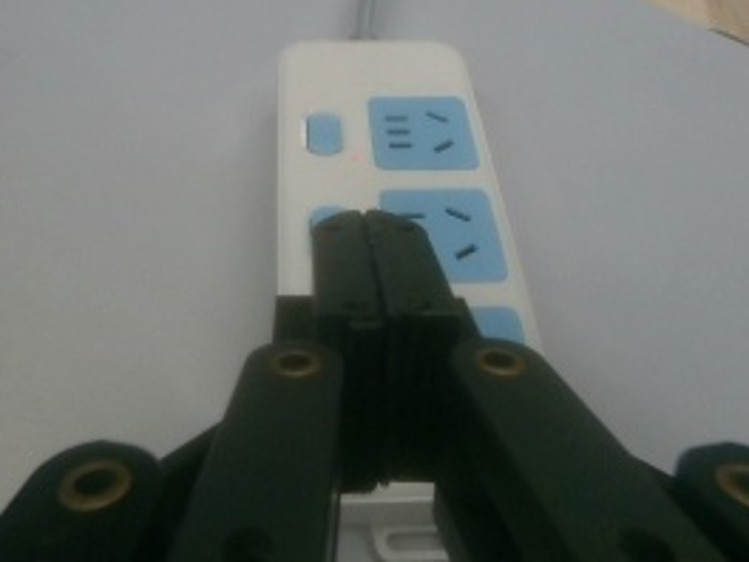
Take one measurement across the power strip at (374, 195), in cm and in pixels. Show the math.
Physical size ≈ 6.9 cm
Endpoints: (279, 195), (497, 195)
Apparent size = 497 − 279 = 218 px
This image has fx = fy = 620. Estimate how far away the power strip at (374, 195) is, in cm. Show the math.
Distance = focal length × physical size ÷ apparent size = 620 × 6.9 ÷ 218 = 19.6 cm
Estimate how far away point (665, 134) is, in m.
0.253
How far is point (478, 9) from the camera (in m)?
0.300
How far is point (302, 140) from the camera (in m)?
0.209
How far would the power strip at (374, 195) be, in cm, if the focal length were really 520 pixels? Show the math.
Distance = focal length × physical size ÷ apparent size = 520 × 6.9 ÷ 218 = 16.5 cm
